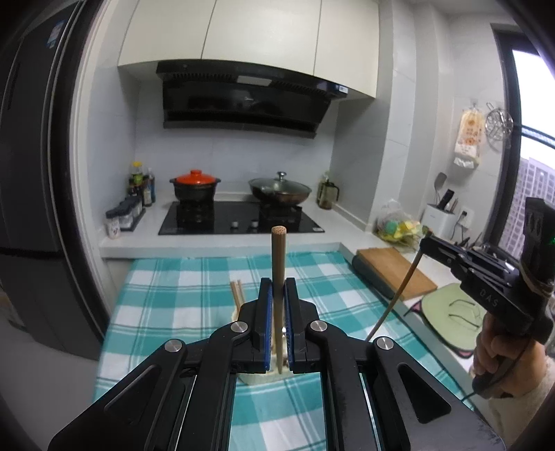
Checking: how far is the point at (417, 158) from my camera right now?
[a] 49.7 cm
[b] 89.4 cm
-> [b]
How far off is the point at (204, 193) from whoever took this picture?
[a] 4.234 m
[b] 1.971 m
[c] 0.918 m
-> [c]
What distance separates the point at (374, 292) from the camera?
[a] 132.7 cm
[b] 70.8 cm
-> [b]
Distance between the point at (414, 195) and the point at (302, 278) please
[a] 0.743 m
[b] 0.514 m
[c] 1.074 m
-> [a]
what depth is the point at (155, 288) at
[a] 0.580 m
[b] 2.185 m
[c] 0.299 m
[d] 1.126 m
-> [a]
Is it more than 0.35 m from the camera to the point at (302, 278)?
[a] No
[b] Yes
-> [b]
